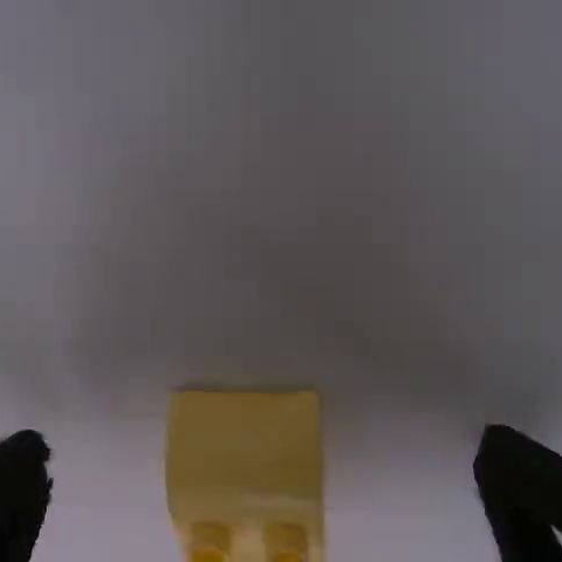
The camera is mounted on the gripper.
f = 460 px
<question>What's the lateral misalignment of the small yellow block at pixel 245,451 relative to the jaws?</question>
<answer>Left: 0.004 meters</answer>
